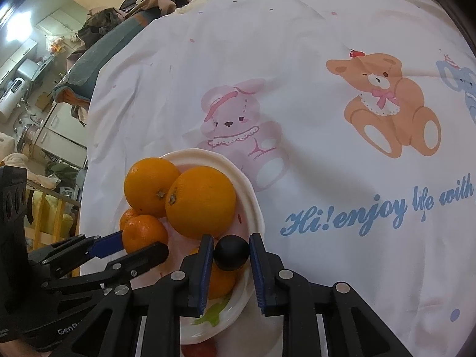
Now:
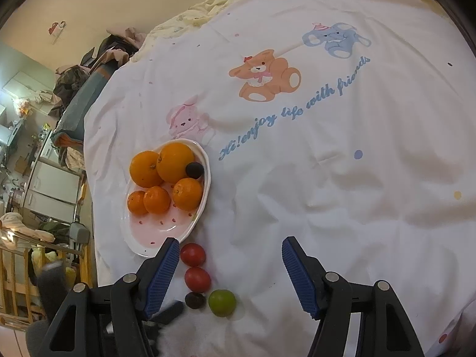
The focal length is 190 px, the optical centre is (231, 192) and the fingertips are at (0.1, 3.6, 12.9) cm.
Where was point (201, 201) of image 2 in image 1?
[231, 301]
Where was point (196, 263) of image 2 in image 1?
out of view
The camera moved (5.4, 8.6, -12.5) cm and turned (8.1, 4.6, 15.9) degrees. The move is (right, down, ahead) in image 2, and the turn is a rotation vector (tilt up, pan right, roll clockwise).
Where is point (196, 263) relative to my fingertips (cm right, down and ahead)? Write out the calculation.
In image 1: out of view, so can't triangulate
Estimated depth ≈ 21.9 cm
Right of the camera ≈ -4.2 cm
Down from the camera ≈ 8.8 cm
Offset = (right, down, depth) - fingertips = (-4.2, 8.8, 21.9) - (0.1, 3.6, 12.9) = (-4.3, 5.2, 9.0) cm
Would closing now pinch that exact spot? no
